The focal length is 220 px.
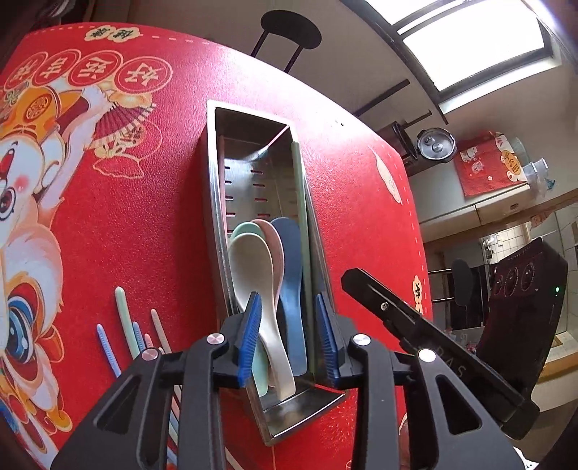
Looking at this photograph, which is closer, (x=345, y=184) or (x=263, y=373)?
(x=263, y=373)

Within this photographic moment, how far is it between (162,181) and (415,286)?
1.500 ft

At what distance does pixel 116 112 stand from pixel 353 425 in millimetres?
456

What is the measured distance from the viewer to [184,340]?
143mm

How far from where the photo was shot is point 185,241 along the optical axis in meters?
0.164

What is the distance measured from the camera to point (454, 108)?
1.014m

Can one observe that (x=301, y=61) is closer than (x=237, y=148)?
No

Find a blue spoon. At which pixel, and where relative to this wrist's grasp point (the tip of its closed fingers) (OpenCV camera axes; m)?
(290,260), offset (0.004, -0.017, 0.066)

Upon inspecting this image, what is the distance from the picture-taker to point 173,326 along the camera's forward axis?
14.1cm

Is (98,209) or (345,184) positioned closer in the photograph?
(98,209)

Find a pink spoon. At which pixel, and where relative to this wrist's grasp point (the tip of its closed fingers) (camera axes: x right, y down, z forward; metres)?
(269, 231), offset (-0.014, -0.042, 0.045)

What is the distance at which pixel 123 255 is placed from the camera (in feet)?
0.430

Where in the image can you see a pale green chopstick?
(299, 195)

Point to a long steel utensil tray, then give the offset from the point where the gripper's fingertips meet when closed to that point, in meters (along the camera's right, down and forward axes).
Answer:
[213,188], offset (-0.051, -0.071, 0.015)

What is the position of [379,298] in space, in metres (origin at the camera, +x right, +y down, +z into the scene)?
(0.059, 0.037, 0.130)

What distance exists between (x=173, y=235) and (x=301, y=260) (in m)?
0.112

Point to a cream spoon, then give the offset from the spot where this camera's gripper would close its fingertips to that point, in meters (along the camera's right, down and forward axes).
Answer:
(252, 274), offset (-0.025, -0.010, 0.032)

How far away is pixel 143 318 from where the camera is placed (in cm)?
12.9

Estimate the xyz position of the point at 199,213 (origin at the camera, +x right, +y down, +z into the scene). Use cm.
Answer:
(-7.4, -2.2, 17.6)

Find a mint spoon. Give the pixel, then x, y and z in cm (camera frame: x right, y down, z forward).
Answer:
(242, 228), at (-3.4, -0.9, 16.8)

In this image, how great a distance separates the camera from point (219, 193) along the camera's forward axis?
0.147 metres

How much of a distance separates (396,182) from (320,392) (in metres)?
0.456

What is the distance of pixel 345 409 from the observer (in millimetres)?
212
